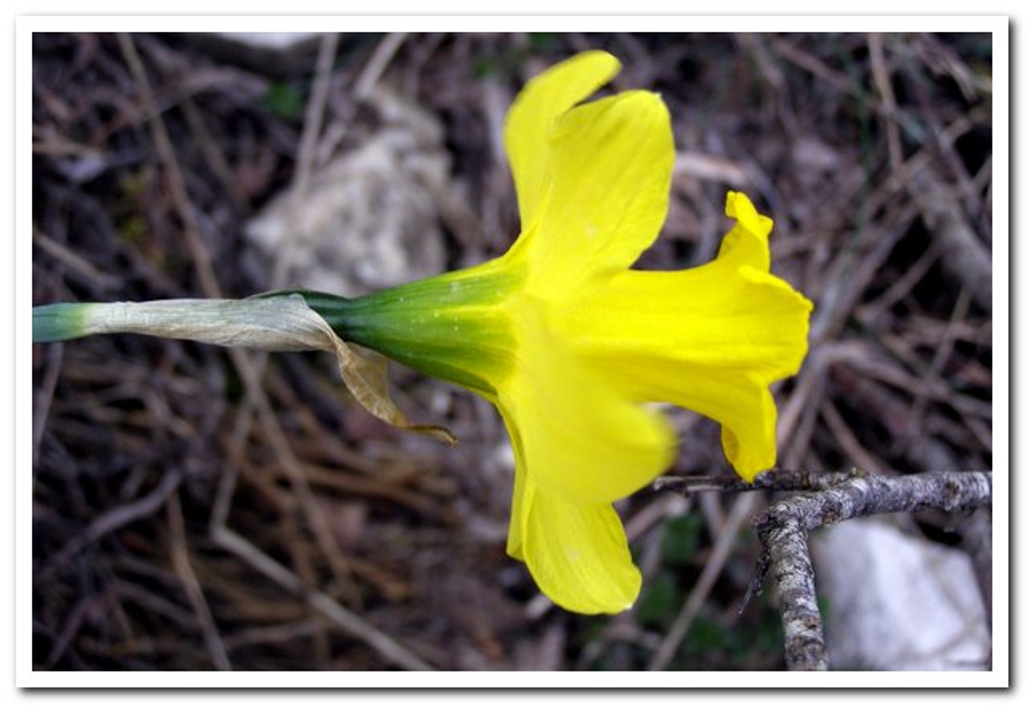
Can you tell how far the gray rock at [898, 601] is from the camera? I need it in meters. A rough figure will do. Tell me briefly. Looks like 0.19 m.
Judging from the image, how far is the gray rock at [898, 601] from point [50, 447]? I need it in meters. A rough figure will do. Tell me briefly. Looks like 0.11 m.
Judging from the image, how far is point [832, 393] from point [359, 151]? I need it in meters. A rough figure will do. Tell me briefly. 0.07 m or so.
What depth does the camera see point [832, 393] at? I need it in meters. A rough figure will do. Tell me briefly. Estimated at 0.21 m.
